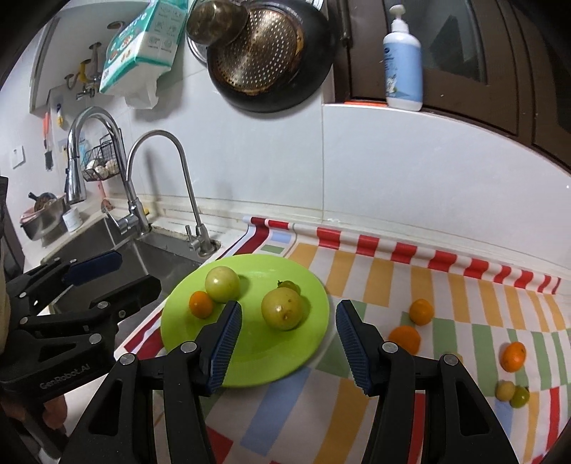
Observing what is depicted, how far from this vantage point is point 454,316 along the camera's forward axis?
233mm

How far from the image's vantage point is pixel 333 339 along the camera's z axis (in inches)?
9.29

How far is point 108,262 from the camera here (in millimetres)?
139

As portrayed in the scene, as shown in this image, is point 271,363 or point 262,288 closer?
point 271,363

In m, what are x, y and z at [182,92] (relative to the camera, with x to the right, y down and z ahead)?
(-0.229, -0.331, 0.349)

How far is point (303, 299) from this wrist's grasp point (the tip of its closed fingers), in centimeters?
15.2

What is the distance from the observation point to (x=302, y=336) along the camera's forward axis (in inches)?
9.01

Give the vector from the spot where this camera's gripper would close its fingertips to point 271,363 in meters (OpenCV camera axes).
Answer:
(-0.019, 0.084, 0.072)

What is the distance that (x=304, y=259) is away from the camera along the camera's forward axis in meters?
0.37

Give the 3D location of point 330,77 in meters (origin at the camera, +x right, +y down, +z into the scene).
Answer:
(0.069, -0.278, 0.281)

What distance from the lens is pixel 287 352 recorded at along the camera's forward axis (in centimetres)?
21.2

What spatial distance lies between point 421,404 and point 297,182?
14.71 inches

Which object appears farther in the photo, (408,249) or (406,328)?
(408,249)

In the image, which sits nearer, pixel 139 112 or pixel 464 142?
pixel 464 142

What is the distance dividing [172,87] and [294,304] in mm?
513

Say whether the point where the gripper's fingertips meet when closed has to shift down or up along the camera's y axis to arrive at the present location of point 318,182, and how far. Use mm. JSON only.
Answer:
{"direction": "up", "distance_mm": 143}

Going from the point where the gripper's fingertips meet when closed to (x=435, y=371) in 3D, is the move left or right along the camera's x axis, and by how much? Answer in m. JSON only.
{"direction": "right", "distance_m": 0.052}

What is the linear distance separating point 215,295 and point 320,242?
8.27 inches

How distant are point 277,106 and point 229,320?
321 millimetres

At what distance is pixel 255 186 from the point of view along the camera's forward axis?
415 millimetres

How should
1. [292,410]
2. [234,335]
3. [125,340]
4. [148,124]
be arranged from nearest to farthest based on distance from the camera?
1. [234,335]
2. [292,410]
3. [125,340]
4. [148,124]

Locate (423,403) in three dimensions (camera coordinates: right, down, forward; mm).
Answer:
(138, 162, 150)

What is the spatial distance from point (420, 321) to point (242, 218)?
1.231ft

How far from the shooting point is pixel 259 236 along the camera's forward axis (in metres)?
0.44

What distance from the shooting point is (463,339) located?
199 millimetres

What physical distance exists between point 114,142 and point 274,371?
1.956ft

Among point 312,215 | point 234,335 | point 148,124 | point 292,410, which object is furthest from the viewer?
point 148,124
